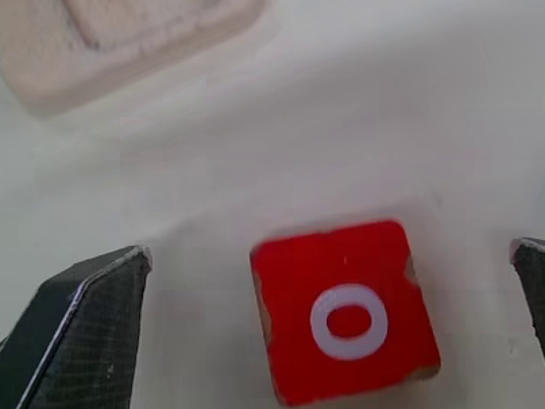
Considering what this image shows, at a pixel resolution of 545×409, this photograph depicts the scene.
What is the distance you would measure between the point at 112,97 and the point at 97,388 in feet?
0.222

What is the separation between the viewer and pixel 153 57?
122 millimetres

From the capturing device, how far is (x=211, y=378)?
0.331 feet

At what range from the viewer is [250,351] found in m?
0.104

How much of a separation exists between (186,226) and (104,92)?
0.115 ft

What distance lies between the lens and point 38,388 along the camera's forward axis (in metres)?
0.060

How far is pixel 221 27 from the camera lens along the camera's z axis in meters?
0.126

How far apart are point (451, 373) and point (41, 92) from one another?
4.10 inches

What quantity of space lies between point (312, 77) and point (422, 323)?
0.062 metres

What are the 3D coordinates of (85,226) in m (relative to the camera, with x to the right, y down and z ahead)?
(-0.040, 0.005, 0.114)

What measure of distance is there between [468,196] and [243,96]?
0.183ft

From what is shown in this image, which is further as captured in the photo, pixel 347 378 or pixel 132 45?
pixel 132 45

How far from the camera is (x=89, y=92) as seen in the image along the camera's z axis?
0.391ft

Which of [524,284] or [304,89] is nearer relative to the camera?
[524,284]

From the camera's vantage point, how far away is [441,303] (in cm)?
10.8

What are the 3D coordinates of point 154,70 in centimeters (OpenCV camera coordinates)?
(-2.6, -3.0, 12.2)

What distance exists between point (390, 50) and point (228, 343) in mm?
79

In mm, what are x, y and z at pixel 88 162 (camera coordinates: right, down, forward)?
(-40, -9, 118)

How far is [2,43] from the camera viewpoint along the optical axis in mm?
119

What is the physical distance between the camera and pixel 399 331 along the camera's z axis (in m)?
0.099
